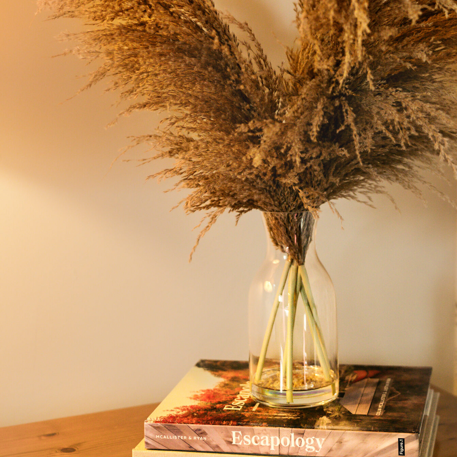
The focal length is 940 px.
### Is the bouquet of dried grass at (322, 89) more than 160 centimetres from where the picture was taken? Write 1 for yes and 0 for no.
0

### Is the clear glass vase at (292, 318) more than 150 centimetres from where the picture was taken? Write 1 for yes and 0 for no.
0

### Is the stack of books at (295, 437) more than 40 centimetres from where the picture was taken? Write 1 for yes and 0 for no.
1

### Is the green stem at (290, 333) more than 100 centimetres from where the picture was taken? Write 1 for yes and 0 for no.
0

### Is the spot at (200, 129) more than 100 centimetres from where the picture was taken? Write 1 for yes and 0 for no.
0

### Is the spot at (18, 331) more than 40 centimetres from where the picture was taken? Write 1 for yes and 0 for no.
1

